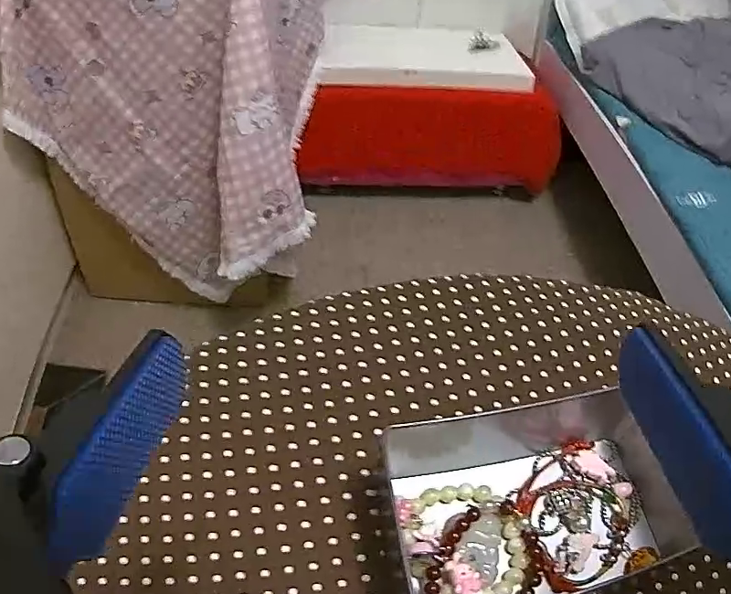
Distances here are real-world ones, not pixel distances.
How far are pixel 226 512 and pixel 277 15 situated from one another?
0.980 m

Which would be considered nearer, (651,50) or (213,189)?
(213,189)

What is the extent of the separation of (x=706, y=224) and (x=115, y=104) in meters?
1.067

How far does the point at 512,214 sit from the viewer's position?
1.524 meters

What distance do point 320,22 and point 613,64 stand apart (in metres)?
0.723

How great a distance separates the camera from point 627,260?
1.419 meters

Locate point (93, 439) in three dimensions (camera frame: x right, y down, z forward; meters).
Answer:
(-0.044, 0.025, 0.082)

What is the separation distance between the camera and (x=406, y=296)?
0.381 meters

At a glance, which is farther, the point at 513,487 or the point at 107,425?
the point at 513,487

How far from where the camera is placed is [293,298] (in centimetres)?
128.4

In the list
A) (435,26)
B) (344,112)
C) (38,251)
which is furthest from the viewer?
(435,26)

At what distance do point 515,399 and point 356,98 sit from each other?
3.632ft

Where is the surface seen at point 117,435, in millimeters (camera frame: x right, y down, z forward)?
(-43, 26, 90)

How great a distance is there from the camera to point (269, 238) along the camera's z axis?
3.111 ft

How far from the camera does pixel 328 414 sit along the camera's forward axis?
317 millimetres

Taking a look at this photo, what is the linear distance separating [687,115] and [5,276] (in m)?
1.424

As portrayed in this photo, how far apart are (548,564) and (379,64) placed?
1267 mm

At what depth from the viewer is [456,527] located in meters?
0.263

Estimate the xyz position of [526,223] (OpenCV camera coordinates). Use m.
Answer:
(0.443, -0.195, 1.501)

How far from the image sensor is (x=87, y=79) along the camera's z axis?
82.0 centimetres

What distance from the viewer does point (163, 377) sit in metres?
0.111

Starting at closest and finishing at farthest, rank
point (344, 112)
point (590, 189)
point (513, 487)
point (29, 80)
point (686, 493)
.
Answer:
point (686, 493) < point (513, 487) < point (29, 80) < point (344, 112) < point (590, 189)

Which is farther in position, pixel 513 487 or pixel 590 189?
pixel 590 189
